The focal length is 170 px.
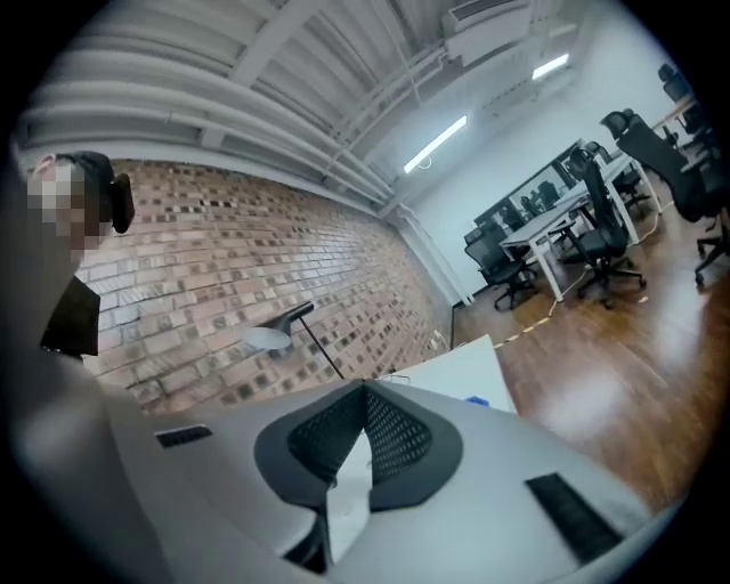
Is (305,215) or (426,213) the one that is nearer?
(305,215)

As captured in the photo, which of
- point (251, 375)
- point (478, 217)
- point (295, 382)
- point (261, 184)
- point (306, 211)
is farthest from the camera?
point (478, 217)

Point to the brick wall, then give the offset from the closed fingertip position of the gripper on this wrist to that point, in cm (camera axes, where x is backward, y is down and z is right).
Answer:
[229, 264], offset (-51.6, -16.4, -57.0)

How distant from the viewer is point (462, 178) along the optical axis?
2820 mm

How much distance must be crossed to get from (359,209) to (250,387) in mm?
2531

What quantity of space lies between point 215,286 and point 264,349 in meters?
0.307

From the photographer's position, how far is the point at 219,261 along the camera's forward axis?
1.934 ft

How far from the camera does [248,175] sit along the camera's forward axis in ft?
3.293

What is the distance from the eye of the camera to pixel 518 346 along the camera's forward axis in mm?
1252

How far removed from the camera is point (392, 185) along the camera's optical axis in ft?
9.651

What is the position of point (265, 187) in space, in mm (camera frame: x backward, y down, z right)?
(-1080, -774, -749)

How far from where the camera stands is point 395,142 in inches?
80.59

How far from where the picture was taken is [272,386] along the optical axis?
0.510 m

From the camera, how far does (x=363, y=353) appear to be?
92.6 centimetres

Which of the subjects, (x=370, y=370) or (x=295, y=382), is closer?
(x=295, y=382)

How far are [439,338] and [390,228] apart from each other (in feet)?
7.406

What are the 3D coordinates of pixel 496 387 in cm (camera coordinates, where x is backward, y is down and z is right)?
(-29.3, 21.6, 29.4)

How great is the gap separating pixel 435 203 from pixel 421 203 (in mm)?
290
